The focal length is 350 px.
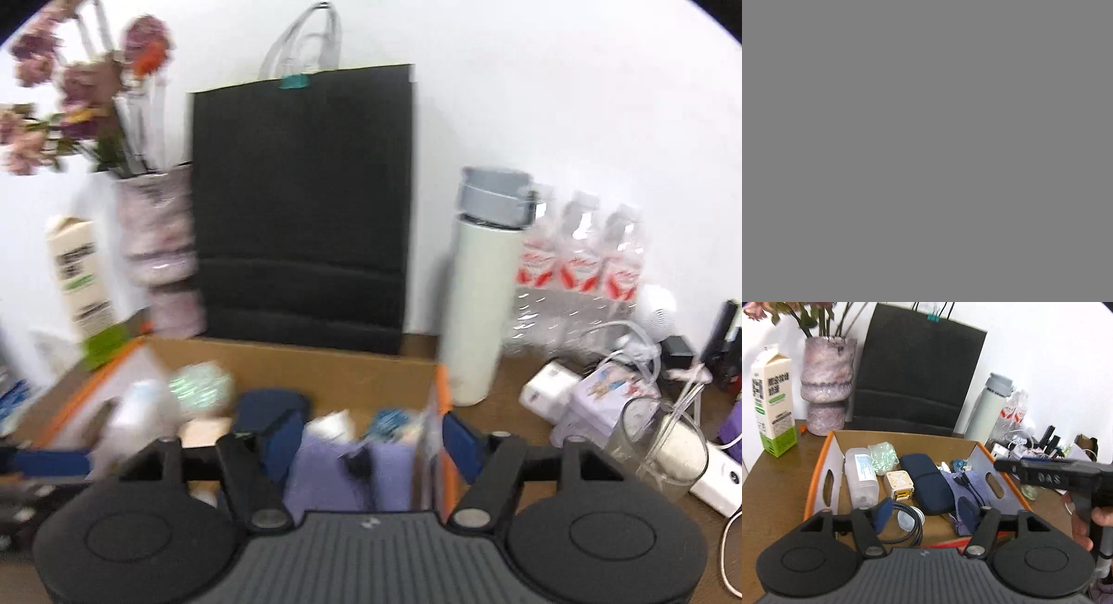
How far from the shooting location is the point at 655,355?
358 millimetres

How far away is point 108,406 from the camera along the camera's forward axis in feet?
0.85

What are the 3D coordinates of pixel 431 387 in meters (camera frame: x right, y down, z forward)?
(0.050, 0.046, 0.292)

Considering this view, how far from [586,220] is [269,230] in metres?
0.36

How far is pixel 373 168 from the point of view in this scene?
0.895 ft

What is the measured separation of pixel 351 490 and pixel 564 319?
1.049 ft

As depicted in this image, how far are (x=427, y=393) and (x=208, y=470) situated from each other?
242 millimetres

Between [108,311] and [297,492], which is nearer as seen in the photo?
[297,492]

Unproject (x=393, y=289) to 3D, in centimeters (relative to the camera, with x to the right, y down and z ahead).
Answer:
(1.9, -4.3, 32.8)

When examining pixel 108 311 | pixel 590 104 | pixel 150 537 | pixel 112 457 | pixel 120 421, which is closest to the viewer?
pixel 150 537

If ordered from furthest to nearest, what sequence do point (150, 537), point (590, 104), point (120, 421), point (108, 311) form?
point (108, 311) → point (590, 104) → point (120, 421) → point (150, 537)

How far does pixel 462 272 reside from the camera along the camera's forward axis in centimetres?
28.2

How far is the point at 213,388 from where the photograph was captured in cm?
28.5

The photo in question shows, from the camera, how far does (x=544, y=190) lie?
330 mm

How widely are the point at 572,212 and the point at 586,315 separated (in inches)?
4.92

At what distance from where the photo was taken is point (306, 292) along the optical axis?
35.4 centimetres

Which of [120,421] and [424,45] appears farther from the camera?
[424,45]

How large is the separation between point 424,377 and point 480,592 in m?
0.26

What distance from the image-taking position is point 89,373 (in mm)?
357

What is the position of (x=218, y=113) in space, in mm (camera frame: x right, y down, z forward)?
(-159, -227, 276)

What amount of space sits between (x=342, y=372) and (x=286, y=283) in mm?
119

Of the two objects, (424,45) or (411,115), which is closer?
(411,115)

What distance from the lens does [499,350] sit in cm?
32.0
